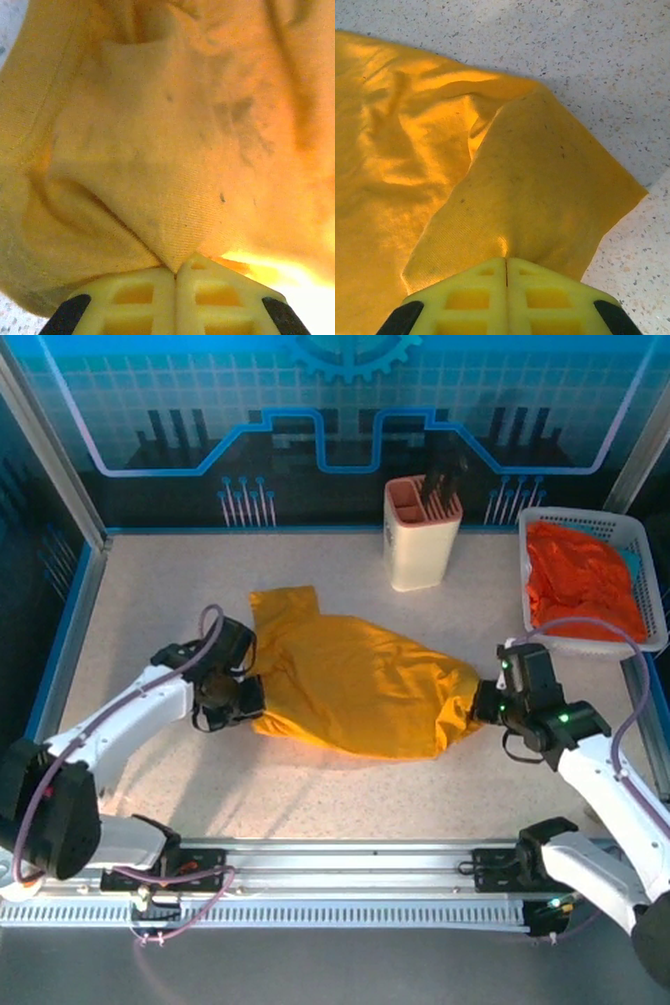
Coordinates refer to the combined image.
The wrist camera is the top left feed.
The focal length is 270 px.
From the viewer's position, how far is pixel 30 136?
0.112 meters

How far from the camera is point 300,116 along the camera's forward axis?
0.166m

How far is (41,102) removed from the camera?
0.117m

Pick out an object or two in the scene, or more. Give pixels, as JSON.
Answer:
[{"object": "yellow shirt", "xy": [213, 126]}]

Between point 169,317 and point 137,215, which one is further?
point 137,215

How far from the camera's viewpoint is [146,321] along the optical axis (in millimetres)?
57

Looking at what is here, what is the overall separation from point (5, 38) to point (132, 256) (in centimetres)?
12.2

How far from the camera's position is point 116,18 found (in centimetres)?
12.8

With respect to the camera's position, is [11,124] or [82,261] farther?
[11,124]

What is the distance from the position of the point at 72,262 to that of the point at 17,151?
5.4 cm

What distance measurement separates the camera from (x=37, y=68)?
119 mm

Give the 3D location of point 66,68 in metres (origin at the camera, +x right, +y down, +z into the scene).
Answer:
(-0.045, -0.045, 0.123)

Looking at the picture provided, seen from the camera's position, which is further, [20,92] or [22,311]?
[22,311]

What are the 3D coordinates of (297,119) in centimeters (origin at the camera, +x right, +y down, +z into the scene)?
(8.1, -3.0, 16.7)

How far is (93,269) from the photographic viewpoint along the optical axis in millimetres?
80

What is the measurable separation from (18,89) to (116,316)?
0.334 feet

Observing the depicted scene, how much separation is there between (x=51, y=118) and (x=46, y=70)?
23 millimetres

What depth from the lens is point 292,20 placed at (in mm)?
150
